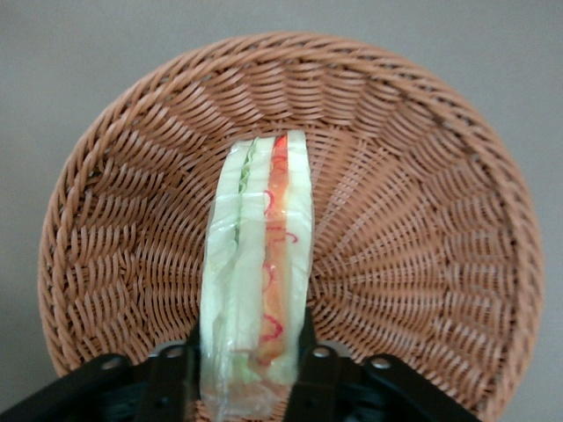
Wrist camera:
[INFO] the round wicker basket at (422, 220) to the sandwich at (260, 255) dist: 13.8 cm.
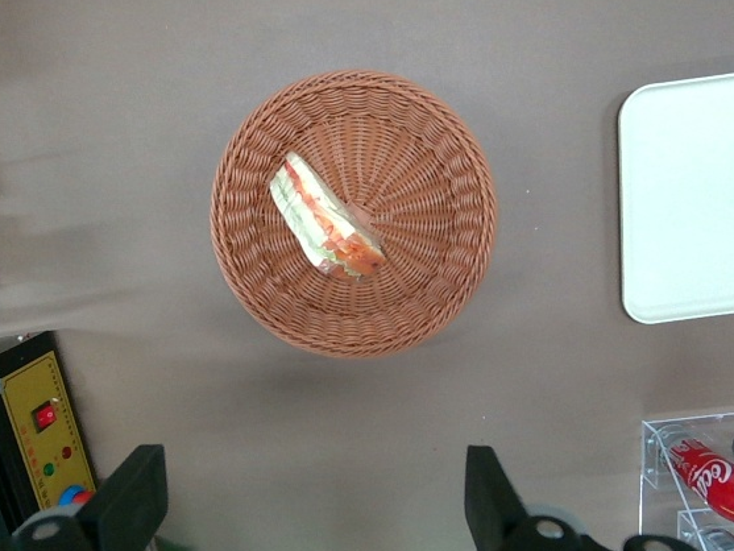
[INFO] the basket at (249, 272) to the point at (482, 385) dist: 30.8 cm.
